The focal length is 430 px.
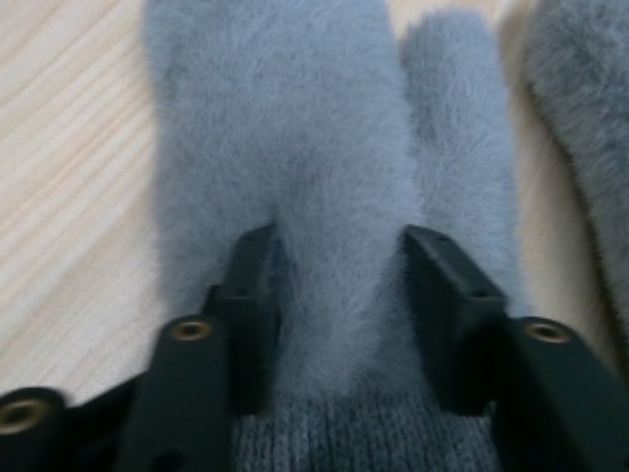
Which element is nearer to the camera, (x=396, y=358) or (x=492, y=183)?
(x=396, y=358)

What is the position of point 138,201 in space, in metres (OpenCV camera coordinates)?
(-0.054, -0.011, 0.130)

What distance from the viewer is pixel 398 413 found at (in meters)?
0.090

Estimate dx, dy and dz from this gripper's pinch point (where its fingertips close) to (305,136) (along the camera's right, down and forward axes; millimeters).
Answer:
(-9, -34, 2)

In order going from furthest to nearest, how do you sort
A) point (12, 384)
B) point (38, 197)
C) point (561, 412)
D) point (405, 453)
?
point (38, 197) > point (12, 384) > point (405, 453) > point (561, 412)

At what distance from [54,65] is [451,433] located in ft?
0.557

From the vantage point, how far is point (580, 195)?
0.451ft

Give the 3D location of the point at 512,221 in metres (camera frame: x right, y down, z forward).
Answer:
(0.053, -0.004, 0.116)

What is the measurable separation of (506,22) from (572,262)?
97 millimetres

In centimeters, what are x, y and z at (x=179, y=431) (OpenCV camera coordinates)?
(-1.6, 2.3, 4.9)

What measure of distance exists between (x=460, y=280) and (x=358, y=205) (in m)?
0.032

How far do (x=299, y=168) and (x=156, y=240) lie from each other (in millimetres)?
44

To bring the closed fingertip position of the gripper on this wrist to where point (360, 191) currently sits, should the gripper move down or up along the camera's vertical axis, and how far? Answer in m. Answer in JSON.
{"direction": "up", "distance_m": 0.018}

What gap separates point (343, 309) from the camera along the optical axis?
0.310 ft

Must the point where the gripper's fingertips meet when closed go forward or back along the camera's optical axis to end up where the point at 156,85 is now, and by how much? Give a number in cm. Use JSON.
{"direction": "forward", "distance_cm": 3.0}

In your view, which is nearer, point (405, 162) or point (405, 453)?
point (405, 453)

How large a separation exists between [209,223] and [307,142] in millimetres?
34

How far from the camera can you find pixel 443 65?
0.429 feet

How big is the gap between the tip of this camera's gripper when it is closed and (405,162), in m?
0.033

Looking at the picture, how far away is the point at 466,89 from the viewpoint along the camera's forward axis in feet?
0.414

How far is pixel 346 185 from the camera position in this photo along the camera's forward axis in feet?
0.342

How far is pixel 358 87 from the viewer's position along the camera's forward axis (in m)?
0.123

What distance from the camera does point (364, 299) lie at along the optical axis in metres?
0.095

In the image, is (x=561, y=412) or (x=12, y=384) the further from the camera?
(x=12, y=384)

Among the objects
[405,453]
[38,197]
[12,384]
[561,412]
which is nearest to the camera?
[561,412]

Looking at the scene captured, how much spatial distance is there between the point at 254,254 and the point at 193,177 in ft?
0.123

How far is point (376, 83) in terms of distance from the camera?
125mm
